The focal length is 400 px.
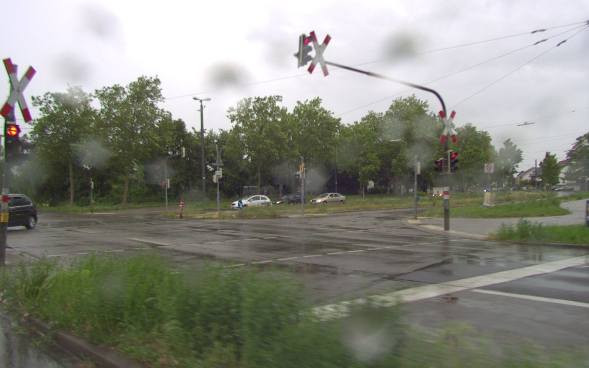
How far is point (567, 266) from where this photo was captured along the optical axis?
7.84 m

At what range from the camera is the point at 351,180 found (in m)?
73.2

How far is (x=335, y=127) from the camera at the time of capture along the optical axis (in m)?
54.5

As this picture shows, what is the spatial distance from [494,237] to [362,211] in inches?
625

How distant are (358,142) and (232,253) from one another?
53211mm

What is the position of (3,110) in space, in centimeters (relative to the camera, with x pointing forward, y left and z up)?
(851, 609, 150)

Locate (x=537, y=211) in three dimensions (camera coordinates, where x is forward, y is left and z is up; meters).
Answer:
(22.71, -13.92, -1.50)

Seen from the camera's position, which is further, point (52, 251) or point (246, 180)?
point (246, 180)

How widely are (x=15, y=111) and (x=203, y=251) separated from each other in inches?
205

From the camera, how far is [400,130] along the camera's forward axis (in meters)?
60.8

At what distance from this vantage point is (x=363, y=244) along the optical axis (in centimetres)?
1159

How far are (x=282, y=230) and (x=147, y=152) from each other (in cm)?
3707

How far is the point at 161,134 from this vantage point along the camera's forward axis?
46.2 meters

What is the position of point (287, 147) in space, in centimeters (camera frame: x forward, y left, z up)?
(4647, 73, 412)

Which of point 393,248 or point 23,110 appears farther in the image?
point 393,248

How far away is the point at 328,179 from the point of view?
70.2 m

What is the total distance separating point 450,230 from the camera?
15.3 meters

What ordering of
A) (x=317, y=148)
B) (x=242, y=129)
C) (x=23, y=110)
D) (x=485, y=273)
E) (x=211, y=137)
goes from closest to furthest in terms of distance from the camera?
(x=23, y=110) < (x=485, y=273) < (x=242, y=129) < (x=317, y=148) < (x=211, y=137)

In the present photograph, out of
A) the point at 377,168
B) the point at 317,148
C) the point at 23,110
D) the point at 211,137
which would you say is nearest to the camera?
the point at 23,110

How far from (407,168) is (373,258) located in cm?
4081

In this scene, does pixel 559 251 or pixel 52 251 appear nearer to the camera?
pixel 52 251

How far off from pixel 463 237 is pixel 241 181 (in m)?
45.0

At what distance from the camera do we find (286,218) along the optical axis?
24.1 m
